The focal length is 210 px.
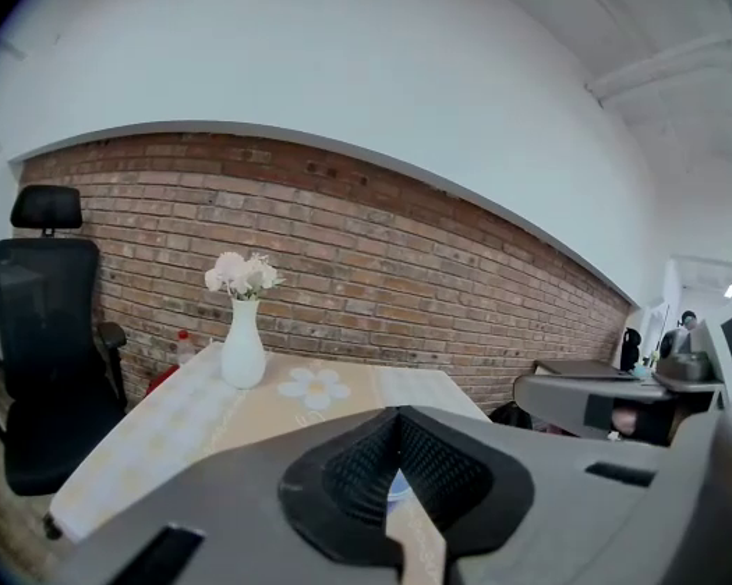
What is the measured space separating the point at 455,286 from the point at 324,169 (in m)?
0.706

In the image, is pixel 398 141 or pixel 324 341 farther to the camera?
pixel 324 341

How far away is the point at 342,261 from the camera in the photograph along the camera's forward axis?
2.555ft

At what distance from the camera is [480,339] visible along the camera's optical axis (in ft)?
3.073

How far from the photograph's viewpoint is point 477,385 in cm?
98.5

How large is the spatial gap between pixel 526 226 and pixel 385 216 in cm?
65.2

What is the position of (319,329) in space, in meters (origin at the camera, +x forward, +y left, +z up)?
(0.803, 0.179, -0.141)

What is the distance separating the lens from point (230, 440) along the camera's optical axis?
28.5 centimetres

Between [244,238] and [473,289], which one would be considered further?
[473,289]

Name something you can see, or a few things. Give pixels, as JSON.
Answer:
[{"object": "cup", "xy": [396, 489]}]

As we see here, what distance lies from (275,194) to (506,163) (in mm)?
892

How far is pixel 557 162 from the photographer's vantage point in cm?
69.2

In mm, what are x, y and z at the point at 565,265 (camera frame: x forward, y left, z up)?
(974, -1230, 191)

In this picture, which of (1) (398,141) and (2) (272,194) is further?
(2) (272,194)

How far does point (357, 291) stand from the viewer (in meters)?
0.805

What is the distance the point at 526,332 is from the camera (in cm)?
99.2

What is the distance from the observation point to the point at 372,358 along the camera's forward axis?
85.7cm

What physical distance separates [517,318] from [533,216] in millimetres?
547
